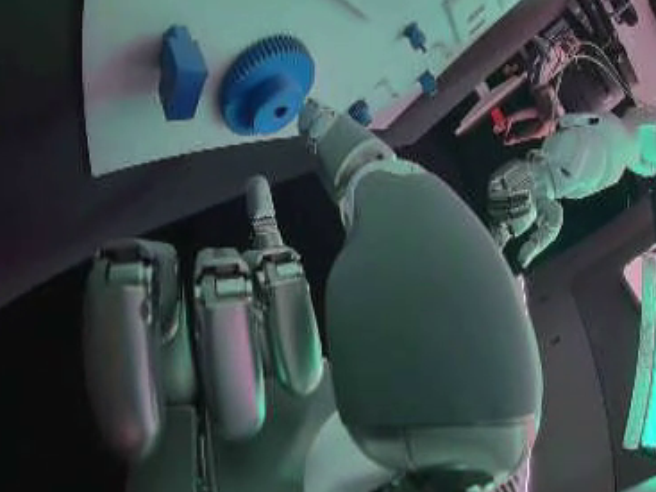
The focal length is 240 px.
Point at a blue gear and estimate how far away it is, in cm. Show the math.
Pixel: (267, 86)
Opposite edges: (228, 124), (305, 47)
Apparent span = √((305 − 228)² + (124 − 47)²) = 109 px
True span ≈ 5.4 cm
Depth = focal length × true span / apparent span = 240 × 5.4 / 109 = 11.9 cm
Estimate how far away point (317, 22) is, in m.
0.119
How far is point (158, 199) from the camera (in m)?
0.169
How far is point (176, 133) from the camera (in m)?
0.122
